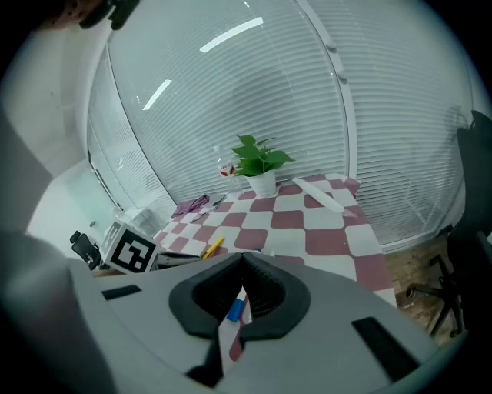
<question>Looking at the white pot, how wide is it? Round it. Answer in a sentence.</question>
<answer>Width-wise, the white pot comes in at 0.08 m.</answer>
